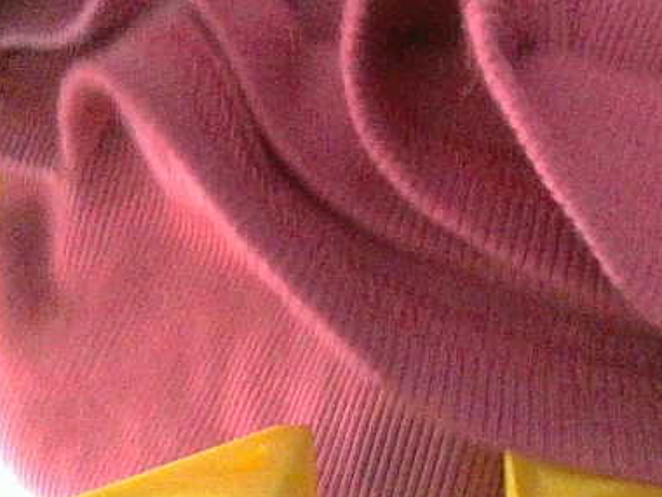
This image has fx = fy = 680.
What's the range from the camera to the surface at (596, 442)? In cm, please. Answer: The estimated depth of the surface at (596, 442) from the camera is 7.7 centimetres.
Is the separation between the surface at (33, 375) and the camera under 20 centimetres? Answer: yes
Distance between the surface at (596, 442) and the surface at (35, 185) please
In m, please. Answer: The direct distance between the surface at (596, 442) and the surface at (35, 185) works out to 0.112 metres.
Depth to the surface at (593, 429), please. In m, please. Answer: The surface at (593, 429) has a depth from the camera of 0.078 metres.
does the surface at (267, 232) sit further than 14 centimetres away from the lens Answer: no
